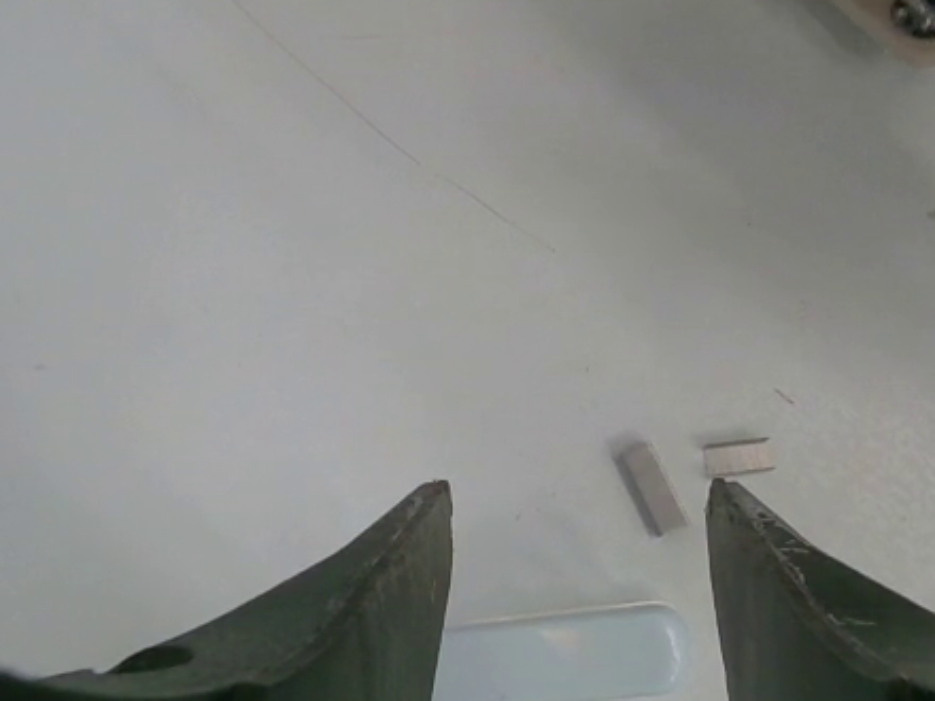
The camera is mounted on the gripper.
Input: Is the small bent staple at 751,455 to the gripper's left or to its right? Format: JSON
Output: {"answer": "right"}
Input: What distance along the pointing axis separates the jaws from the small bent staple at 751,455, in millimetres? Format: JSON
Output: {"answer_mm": 110}
